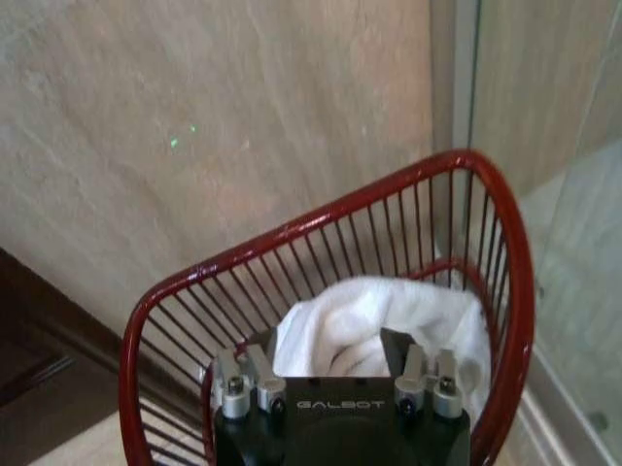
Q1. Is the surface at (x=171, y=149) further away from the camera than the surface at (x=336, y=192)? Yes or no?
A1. no

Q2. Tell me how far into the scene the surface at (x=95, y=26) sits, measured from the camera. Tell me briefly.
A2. 269 mm from the camera.

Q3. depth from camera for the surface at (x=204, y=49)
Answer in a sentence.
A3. I'd estimate 295 mm.

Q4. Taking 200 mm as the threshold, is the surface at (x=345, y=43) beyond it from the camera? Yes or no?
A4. yes

